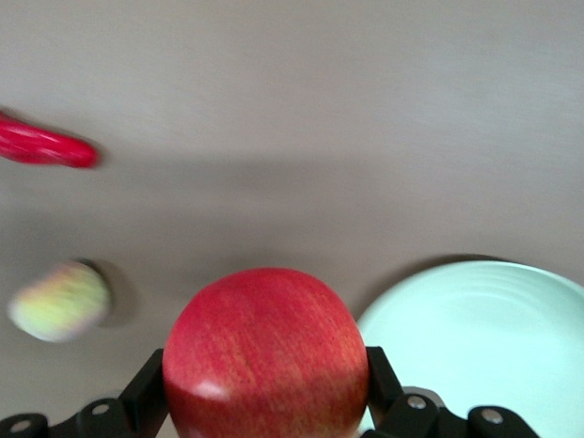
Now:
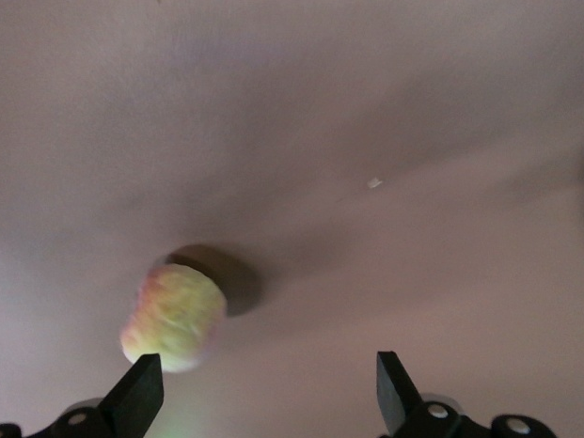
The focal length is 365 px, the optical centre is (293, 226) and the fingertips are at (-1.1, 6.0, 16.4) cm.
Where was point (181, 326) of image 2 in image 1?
[70, 304]
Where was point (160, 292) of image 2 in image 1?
[69, 277]
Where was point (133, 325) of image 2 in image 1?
[38, 289]
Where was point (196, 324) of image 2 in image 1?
[80, 308]
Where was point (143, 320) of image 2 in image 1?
[48, 288]
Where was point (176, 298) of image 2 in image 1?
[77, 286]
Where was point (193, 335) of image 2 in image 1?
[73, 314]
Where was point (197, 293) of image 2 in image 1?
[92, 291]
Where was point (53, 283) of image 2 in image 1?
out of view
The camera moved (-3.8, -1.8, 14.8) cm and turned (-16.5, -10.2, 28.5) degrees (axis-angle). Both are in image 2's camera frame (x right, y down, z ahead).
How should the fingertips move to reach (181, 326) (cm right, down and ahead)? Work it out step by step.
Match in image 1: (70, 304)
Lens distortion: small
Without the rotation = (70, 304) rotated by (16.5, 10.2, -28.5) degrees = (189, 270)
Parallax in y = 270 − 326 = -56 px
Pixels from centre = 270 − 226 = 44 px
Depth = (focal length × move down − pixels from centre × move ahead) / parallax = (365 × (-1.8) − 44 × 14.8) / (-56) = (-657 − 651.2) / (-56) = -1308.2 / (-56) = 23.4 cm
Right of the camera = (x − centre x) × depth / focal length = (181 − 293) × 23.4 / 365 = -7.2 cm
Down from the camera = (y − centre y) × depth / focal length = (326 − 226) × 23.4 / 365 = 6.4 cm
From the fingertips = (right, down, depth) − fingertips = (-7.2, 6.4, 23.4) − (-1.1, 6.0, 16.4) = (-6.1, 0.4, 7.0) cm
Between the fingers? no
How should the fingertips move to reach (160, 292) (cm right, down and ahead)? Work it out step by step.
Match in image 1: (69, 277)
Lens distortion: small
Without the rotation = (69, 277) rotated by (16.5, 10.2, -28.5) degrees = (175, 251)
Parallax in y = 251 − 292 = -41 px
Pixels from centre = 251 − 226 = 25 px
Depth = (focal length × move down − pixels from centre × move ahead) / parallax = (365 × (-1.8) − 25 × 14.8) / (-41) = (-657 − 370) / (-41) = -1027 / (-41) = 25.0 cm
Right of the camera = (x − centre x) × depth / focal length = (160 − 293) × 25.0 / 365 = -9.1 cm
Down from the camera = (y − centre y) × depth / focal length = (292 − 226) × 25.0 / 365 = 4.5 cm
From the fingertips = (right, down, depth) − fingertips = (-9.1, 4.5, 25.0) − (-1.1, 6.0, 16.4) = (-8.0, -1.5, 8.6) cm
Between the fingers? no
